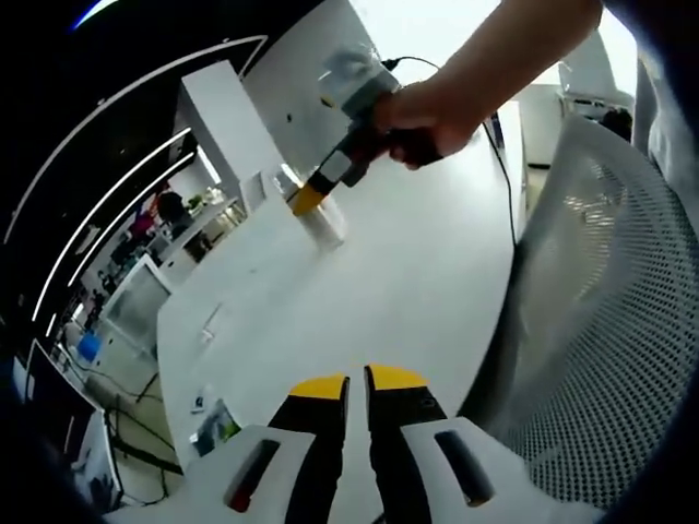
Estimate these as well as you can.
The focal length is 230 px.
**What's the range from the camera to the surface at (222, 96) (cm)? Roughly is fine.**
It's roughly 206 centimetres from the lens.

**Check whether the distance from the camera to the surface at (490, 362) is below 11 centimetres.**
nope

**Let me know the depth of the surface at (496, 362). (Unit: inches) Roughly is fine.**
I'd say 8 inches.

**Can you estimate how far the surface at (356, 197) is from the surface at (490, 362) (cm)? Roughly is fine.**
Just about 58 centimetres.

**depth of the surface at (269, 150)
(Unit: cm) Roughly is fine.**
Close to 274 centimetres.

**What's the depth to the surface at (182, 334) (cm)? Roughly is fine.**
I'd say 52 centimetres.

